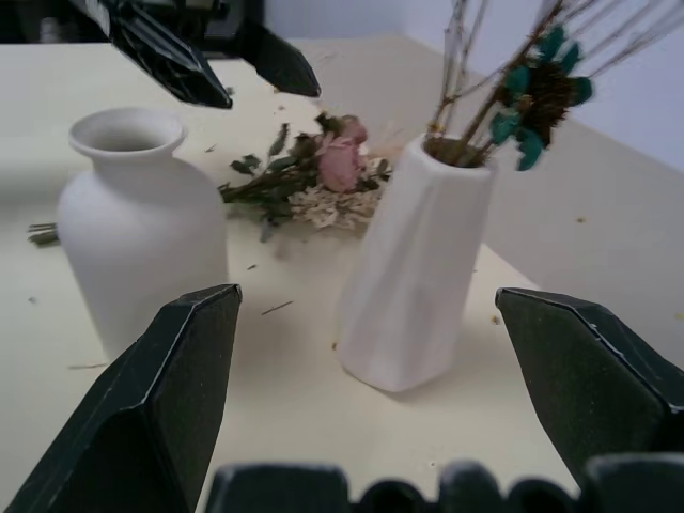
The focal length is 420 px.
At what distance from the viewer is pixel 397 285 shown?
0.22m

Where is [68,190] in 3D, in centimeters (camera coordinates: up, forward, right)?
(3.0, 19.0, -12.2)

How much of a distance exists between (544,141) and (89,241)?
0.19m

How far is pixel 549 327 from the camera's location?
0.08m

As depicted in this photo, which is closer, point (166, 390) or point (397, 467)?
point (166, 390)

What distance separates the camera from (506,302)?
0.339 feet

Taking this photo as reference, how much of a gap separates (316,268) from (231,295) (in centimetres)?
23.5

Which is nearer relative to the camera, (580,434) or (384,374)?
(580,434)

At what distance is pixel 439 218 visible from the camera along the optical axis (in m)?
0.19

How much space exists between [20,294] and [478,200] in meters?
0.29

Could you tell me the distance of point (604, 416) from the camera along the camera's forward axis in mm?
67

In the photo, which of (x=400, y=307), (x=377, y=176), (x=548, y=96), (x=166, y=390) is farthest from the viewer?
(x=377, y=176)

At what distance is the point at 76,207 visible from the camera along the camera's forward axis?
18.3 centimetres

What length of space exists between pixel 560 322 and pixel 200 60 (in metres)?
0.19

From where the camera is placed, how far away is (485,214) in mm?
202

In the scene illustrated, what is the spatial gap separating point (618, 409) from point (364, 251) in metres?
0.17

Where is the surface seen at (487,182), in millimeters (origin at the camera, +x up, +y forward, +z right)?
(33, 190, 67)

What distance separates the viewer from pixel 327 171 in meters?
0.35

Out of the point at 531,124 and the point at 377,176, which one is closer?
the point at 531,124

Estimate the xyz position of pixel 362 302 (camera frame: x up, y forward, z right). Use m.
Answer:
(-0.026, 0.235, 0.014)

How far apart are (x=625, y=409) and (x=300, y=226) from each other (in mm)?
322

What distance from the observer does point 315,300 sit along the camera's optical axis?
310 mm

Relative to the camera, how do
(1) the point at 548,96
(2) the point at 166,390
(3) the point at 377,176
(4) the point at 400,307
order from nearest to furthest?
(2) the point at 166,390 → (1) the point at 548,96 → (4) the point at 400,307 → (3) the point at 377,176
